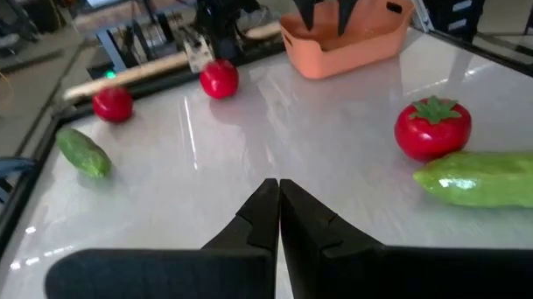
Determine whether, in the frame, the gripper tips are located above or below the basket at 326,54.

below

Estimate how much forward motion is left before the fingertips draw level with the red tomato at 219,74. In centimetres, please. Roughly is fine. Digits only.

39

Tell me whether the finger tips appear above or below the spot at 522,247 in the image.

above

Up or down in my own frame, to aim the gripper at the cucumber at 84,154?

down

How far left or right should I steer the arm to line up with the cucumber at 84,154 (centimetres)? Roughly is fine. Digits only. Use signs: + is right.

-25

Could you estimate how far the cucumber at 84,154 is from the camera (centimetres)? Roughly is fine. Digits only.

40

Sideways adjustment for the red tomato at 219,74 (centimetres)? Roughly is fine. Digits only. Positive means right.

-7

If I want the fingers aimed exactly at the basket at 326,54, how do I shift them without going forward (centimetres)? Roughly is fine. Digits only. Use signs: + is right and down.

(10, -4)

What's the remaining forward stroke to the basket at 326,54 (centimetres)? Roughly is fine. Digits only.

36

